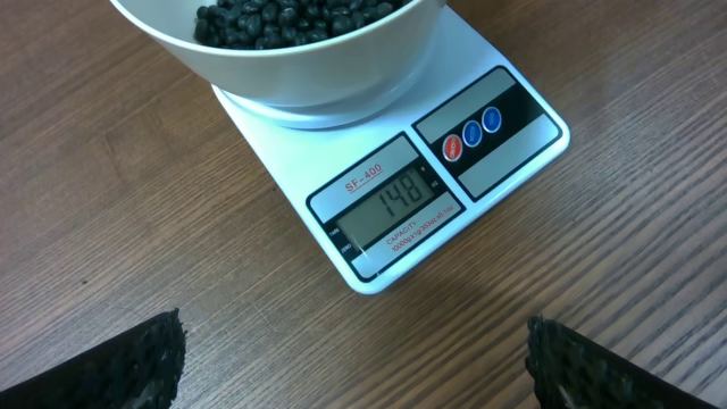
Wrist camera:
What is the direct line distance between the display at x=400, y=197 and the bowl at x=314, y=74, in inches? A rough figure will do.
=> Estimated: 3 inches.
check: width of the display < 0.3 inches? (yes/no)
=> no
Can u tell how long the display is
Give it in inches. A rough figure will do.
=> That's around 2 inches.
